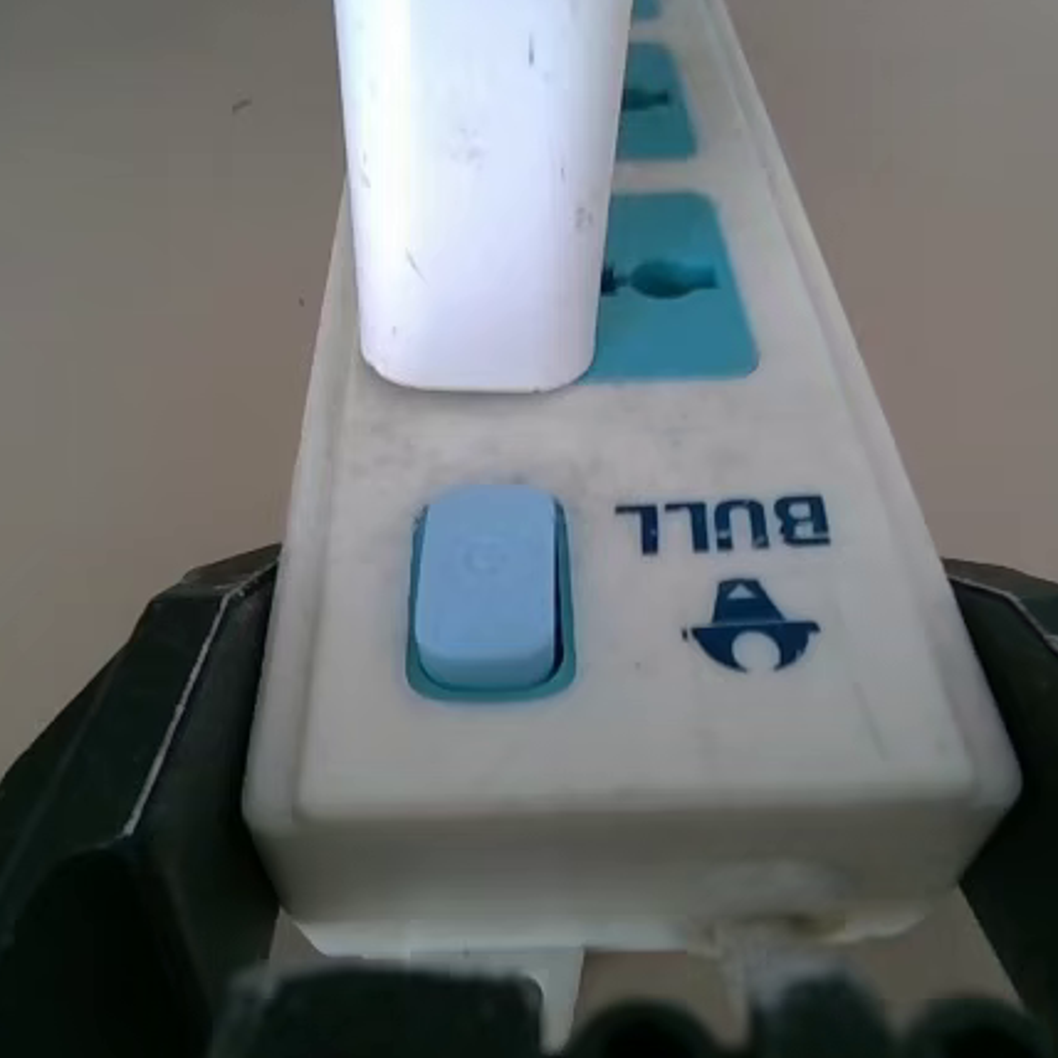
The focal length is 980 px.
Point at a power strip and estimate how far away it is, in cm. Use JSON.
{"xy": [762, 742], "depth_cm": 7.1}
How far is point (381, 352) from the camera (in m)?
0.093
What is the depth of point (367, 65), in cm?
7.6
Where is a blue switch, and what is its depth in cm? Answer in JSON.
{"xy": [488, 540], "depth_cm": 8.0}
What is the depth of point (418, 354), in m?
0.091
